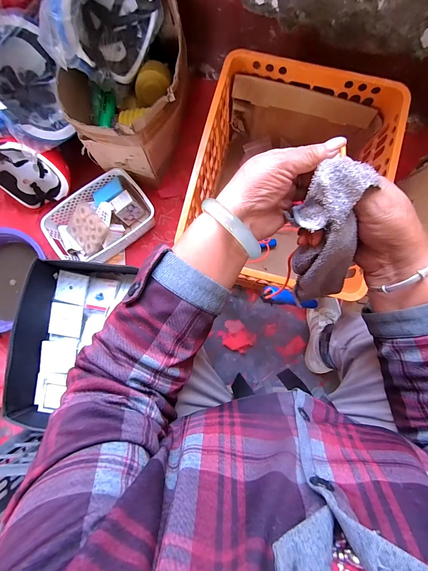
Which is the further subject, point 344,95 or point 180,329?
point 344,95

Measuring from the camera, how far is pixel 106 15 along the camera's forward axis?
0.597 m

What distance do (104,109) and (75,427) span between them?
2.566 feet

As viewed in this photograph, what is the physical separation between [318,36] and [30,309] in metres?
1.025

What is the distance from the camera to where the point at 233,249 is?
0.800 ft

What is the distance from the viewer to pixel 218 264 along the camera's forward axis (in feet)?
0.780

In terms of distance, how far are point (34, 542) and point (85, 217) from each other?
2.440 feet

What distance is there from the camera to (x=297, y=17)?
630mm

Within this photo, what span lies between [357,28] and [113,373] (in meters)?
0.923

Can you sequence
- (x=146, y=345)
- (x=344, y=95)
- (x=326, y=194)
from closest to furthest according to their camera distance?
(x=326, y=194) → (x=146, y=345) → (x=344, y=95)

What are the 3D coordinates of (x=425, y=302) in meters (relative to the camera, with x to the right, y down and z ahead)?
(0.195, 0.016, 0.235)

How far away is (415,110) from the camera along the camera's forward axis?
0.853m

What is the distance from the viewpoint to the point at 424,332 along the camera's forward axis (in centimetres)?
24.1

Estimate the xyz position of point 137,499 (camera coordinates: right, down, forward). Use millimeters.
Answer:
(-50, 139, 166)

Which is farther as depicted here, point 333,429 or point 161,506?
point 333,429

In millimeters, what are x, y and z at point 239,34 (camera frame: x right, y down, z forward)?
(70, -689, 703)

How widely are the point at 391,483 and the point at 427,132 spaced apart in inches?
42.06

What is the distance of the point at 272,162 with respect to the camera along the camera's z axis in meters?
0.221

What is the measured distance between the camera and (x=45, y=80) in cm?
64.2

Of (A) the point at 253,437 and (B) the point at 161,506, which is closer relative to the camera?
(B) the point at 161,506

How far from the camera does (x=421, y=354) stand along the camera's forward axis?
24.6cm

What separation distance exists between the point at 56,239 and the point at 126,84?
0.463m

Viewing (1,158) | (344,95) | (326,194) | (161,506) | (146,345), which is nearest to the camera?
(161,506)
